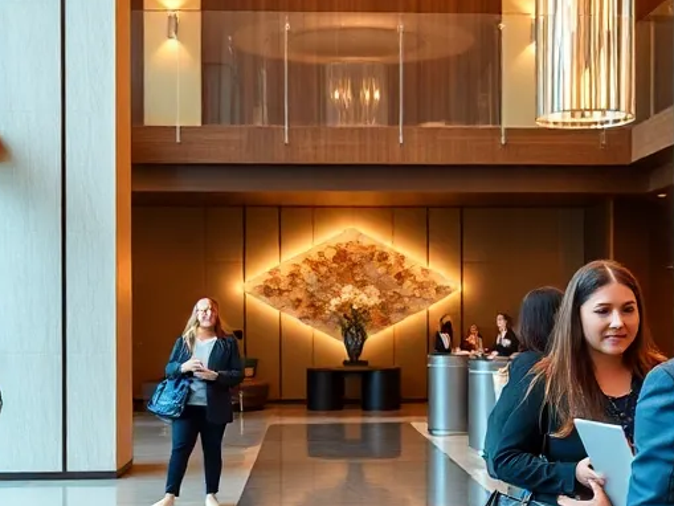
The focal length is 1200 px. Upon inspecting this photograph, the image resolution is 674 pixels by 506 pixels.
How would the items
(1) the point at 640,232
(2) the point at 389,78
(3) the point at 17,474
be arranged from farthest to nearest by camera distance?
(1) the point at 640,232
(2) the point at 389,78
(3) the point at 17,474

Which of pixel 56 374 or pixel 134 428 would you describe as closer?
pixel 56 374

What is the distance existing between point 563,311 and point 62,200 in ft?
29.1

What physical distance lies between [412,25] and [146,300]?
304 inches

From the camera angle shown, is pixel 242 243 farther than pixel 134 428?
Yes

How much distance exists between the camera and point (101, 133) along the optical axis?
1163cm

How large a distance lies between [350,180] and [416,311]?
5.85 metres

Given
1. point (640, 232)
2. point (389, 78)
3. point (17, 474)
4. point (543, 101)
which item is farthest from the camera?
point (640, 232)

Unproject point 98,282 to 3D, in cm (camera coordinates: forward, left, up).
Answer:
(1156, 228, -29)

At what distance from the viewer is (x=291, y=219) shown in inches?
830

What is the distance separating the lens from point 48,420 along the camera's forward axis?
11.4 m

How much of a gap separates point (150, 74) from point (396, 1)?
534cm

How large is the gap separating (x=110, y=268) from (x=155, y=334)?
9.42 m

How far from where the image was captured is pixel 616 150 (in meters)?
15.4

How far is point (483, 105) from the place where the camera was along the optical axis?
15756mm

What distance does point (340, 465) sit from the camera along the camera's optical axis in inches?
483

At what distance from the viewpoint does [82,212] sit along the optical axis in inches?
457

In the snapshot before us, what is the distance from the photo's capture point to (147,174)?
15786 millimetres

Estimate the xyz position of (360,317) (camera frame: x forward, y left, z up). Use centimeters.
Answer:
(1997, -40, -108)

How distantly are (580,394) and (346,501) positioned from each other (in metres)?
6.75

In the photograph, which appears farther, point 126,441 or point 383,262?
point 383,262

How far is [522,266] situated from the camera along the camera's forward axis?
69.7 ft

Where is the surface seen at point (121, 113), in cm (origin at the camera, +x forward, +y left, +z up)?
(1192, 212, 136)
